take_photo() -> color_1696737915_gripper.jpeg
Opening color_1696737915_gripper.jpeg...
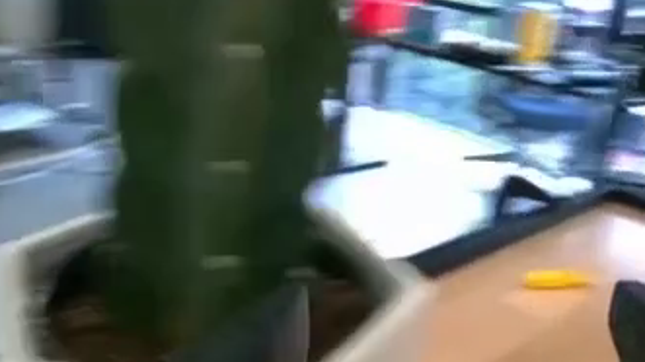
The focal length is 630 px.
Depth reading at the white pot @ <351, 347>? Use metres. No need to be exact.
~0.2 m.

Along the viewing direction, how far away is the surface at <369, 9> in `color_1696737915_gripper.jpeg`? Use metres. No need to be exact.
~2.3 m.

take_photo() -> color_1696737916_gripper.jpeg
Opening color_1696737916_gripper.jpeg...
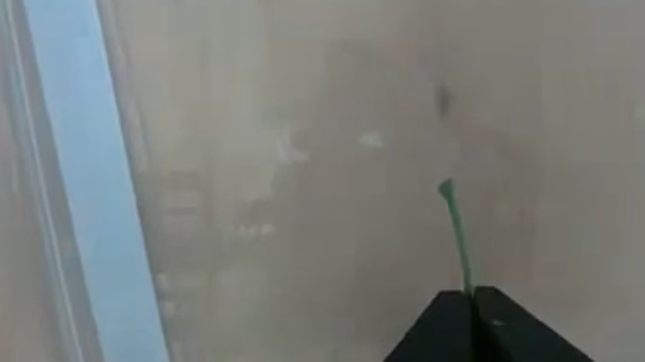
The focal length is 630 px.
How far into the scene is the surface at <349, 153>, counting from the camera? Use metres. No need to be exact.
~0.1 m.

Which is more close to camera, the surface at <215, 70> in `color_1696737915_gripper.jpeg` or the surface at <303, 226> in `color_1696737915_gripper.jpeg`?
The surface at <215, 70> in `color_1696737915_gripper.jpeg`.

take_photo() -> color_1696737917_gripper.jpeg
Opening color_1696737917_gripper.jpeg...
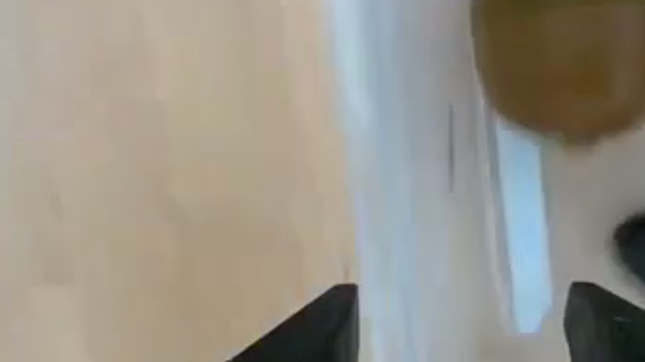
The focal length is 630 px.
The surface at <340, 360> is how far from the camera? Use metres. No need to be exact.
~0.1 m.

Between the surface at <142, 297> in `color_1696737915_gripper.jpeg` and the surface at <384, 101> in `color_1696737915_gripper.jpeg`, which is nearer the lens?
The surface at <142, 297> in `color_1696737915_gripper.jpeg`.

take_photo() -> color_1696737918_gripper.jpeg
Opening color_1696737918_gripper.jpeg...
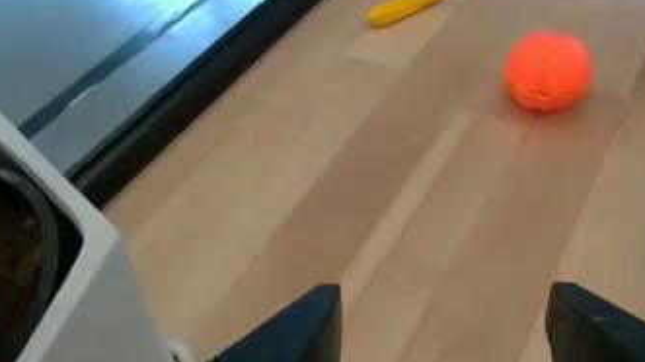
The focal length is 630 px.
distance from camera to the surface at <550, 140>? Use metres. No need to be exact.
~0.4 m.

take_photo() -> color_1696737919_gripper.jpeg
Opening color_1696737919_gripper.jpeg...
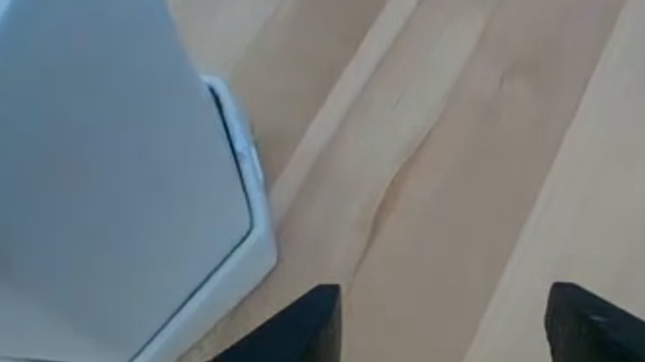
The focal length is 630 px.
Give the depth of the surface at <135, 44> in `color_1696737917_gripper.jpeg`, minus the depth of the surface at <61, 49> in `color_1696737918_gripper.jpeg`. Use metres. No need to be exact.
-1.8 m.

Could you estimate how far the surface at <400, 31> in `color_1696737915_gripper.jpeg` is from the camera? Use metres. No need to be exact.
~2.3 m.

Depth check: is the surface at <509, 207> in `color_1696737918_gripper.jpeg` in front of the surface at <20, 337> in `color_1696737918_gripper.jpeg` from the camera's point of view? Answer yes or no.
No.

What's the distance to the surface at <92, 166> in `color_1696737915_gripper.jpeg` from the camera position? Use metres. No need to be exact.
~3.0 m.

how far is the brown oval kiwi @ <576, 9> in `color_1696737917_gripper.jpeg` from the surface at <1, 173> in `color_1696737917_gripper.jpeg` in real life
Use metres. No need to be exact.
~0.2 m.

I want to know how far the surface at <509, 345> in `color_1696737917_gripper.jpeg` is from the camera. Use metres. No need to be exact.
~0.2 m.

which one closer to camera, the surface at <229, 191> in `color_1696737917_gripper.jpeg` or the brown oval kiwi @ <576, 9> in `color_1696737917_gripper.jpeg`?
The brown oval kiwi @ <576, 9> in `color_1696737917_gripper.jpeg`.

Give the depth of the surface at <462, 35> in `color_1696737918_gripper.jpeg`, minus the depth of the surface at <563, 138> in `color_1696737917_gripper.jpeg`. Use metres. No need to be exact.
0.3 m.

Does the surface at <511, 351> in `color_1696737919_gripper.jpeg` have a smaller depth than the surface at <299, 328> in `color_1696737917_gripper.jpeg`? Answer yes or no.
No.

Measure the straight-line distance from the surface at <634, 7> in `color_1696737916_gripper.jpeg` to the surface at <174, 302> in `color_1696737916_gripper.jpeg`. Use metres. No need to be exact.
~0.1 m.

